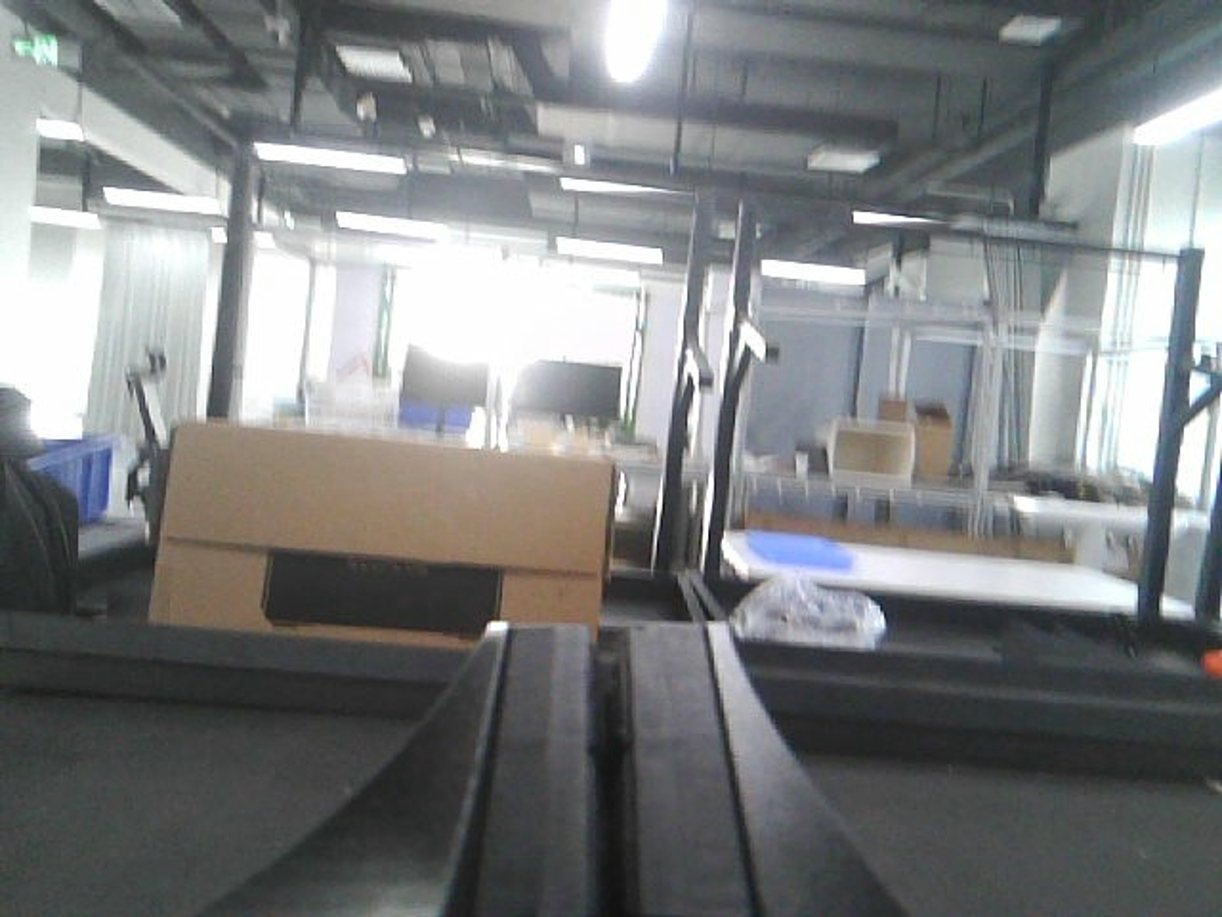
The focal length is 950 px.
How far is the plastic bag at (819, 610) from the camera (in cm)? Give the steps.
Real span ≈ 26.3 cm
Opposite edges: (740, 604), (883, 615)
Span in pixels = √((883 - 740)² + (615 - 604)²) = 143 px
Depth = focal length × real span / span in pixels = 950 × 26.3 / 143 = 174.7 cm
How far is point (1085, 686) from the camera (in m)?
1.278
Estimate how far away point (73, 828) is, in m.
0.730
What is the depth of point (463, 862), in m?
0.071
